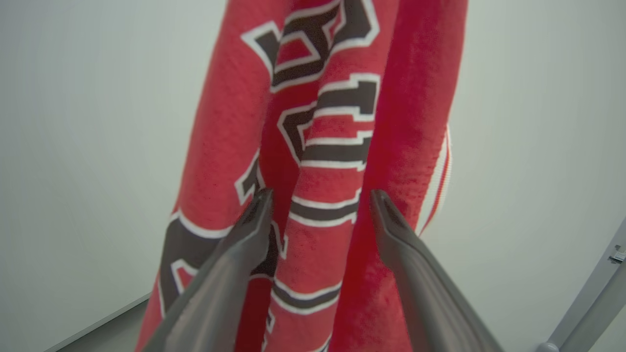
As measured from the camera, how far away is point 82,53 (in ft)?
1.160

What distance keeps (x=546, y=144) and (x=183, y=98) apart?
2.361 ft

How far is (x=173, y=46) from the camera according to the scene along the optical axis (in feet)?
1.496

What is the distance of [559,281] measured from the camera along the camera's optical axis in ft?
1.451

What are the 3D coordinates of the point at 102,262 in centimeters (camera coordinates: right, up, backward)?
(-42.1, -17.5, -46.0)

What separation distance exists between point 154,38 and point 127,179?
27.2 cm

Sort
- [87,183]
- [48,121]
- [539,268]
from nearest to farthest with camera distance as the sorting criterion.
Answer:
[48,121]
[87,183]
[539,268]

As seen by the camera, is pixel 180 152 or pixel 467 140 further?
pixel 180 152

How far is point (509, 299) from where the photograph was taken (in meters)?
0.486

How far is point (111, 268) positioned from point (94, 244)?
70 mm

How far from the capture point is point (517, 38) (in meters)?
0.403

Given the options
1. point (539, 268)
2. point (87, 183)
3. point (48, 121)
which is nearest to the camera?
point (48, 121)

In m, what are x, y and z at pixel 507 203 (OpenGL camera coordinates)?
(0.387, -0.057, -0.465)

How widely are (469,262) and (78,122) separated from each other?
79.0 centimetres

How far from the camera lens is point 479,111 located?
0.455 meters

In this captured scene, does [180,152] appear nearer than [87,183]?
No

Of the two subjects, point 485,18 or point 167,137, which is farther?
point 167,137

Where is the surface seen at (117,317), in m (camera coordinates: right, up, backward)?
(-0.439, -0.320, -0.514)

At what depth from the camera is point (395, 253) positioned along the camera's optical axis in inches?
3.15

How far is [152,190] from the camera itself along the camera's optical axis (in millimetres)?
512

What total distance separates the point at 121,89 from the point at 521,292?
2.861 feet

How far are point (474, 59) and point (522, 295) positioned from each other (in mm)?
485

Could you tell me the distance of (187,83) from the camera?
50.4cm
